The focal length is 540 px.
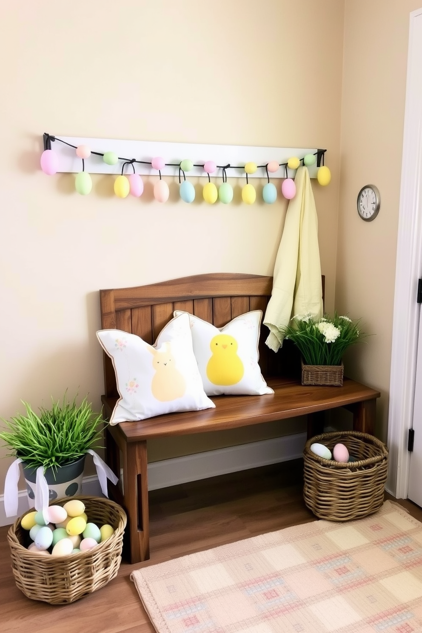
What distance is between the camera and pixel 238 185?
2512mm

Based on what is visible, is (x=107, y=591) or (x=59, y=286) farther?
(x=59, y=286)

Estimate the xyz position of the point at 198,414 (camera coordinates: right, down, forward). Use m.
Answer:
(-0.05, 0.40, 2.16)

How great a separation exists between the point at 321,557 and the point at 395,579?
27 centimetres

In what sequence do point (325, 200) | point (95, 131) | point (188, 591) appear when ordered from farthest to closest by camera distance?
point (325, 200) → point (95, 131) → point (188, 591)

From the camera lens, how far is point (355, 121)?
8.46ft

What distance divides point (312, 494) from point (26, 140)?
1859 millimetres

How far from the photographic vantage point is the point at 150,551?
2.11 metres

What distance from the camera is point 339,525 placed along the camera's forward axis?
224 centimetres

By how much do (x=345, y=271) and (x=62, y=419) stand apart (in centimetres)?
155

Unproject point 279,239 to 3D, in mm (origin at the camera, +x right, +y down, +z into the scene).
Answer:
(337, -377, 2639)

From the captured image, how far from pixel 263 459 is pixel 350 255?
44.8 inches

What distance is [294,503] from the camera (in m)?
2.44

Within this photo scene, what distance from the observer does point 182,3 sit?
89.6 inches

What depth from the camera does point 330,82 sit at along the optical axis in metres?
2.62

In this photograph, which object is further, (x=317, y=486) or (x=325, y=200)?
(x=325, y=200)

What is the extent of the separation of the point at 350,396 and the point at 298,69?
1.54 meters

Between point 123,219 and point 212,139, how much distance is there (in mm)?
550

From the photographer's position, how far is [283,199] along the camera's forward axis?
262 centimetres

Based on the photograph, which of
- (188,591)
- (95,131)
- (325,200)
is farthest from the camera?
(325,200)

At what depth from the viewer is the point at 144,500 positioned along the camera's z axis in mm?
2037

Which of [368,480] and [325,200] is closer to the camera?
[368,480]

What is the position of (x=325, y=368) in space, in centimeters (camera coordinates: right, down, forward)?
(53, 24, 248)
